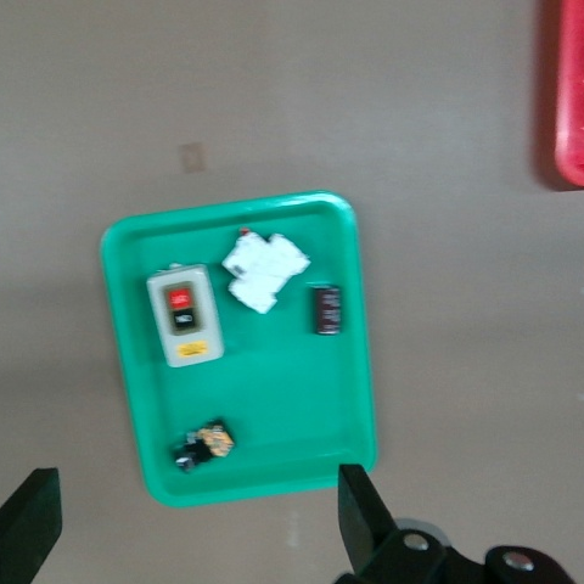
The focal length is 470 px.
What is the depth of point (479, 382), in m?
0.541
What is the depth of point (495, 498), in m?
0.568
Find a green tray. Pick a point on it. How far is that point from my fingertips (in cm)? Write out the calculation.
Where the fingertips would meet: at (201, 475), depth ~ 16.4 cm
Green tray: at (288, 388), depth ~ 54.0 cm
Forward = object depth - fingertip depth = 54.0 - 16.4 = 37.6 cm
Right of the fingertips ~ 7.6 cm
Down from the fingertips ~ 4.2 cm
Total distance = sqrt(forward**2 + right**2 + down**2) = sqrt(37.6**2 + 7.6**2 + 4.2**2) = 38.6 cm
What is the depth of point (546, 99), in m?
0.485
